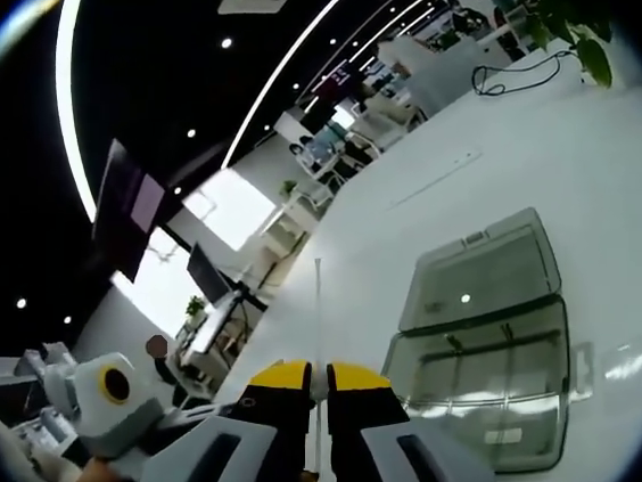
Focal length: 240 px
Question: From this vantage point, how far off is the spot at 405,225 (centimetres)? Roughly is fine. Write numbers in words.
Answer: forty-four centimetres

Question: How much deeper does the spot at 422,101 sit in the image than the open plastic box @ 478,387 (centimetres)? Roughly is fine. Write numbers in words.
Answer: seventy-seven centimetres

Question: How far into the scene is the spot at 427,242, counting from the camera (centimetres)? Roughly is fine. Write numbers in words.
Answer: thirty-five centimetres

